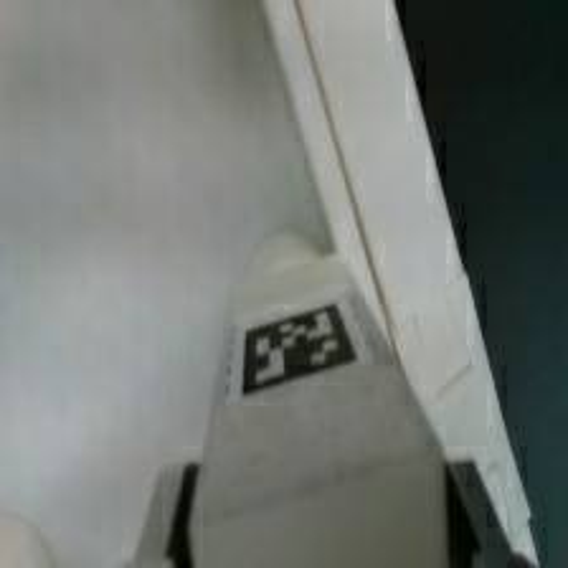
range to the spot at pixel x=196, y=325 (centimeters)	14.0
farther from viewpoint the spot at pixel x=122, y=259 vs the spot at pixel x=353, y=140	spot at pixel x=122, y=259
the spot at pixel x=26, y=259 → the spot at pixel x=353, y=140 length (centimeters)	11.1
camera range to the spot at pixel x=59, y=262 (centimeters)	13.6
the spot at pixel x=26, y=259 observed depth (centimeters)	13.5
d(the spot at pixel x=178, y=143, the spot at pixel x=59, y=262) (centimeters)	4.7
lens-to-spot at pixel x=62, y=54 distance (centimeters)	12.6
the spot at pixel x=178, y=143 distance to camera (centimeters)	13.1
